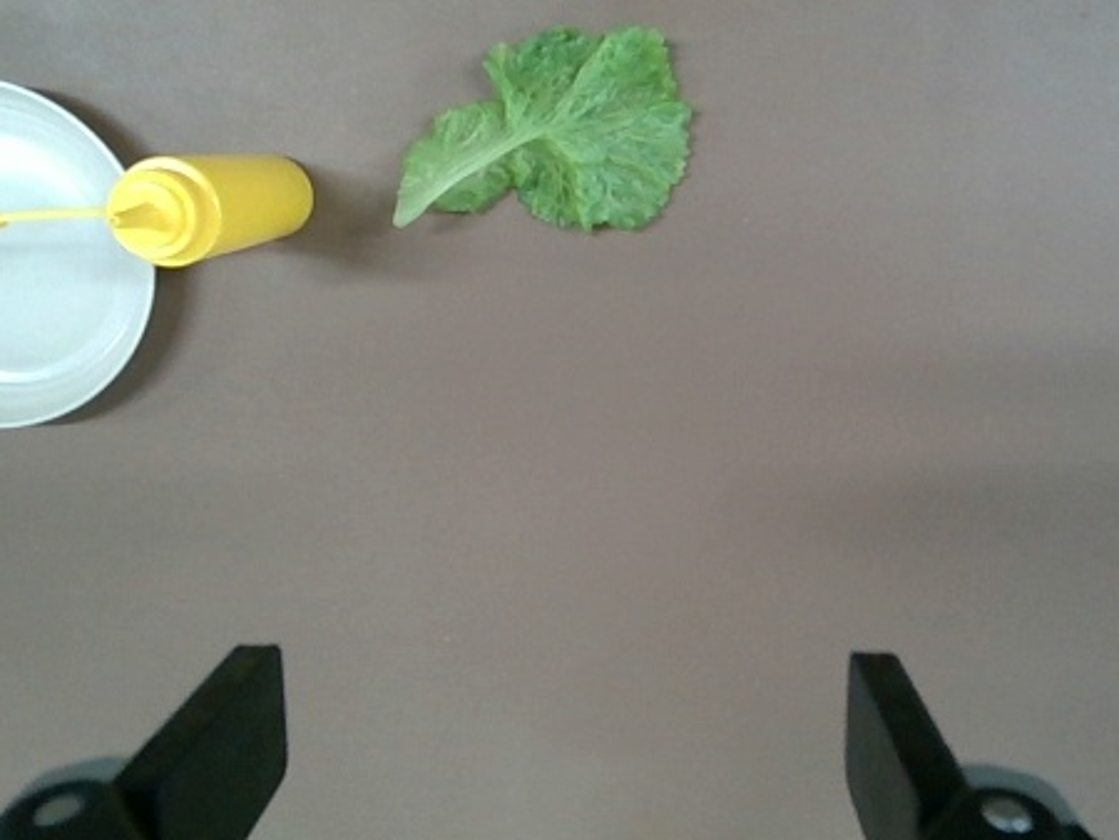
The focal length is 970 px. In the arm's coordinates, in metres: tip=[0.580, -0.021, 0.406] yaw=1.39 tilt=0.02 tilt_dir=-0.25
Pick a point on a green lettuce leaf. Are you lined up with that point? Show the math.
Green lettuce leaf: at (585, 127)
Spot straight below the gripper: (613, 331)
Error right in the image ≈ -0.014 m
Error up in the image ≈ 0.115 m
Image right, in the arm's axes = (cos(yaw), sin(yaw)) = (cos(1.39), sin(1.39)) = (0.180, 0.984)
Image up, in the arm's axes = (-sin(yaw), cos(yaw)) = (-0.984, 0.180)
Move = error right × image right + error up × image up = -0.014 × (0.180, 0.984) + 0.115 × (-0.984, 0.180) = (-0.116, 0.007) m
Target = tip + move = (0.580, -0.021) + (-0.116, 0.007) = (0.464, -0.014) m
Distance to move = √((-0.116)² + 0.007²) = 0.116 m
Lined up (within 0.02 m)? 0.116 ≥ 0.02, so no
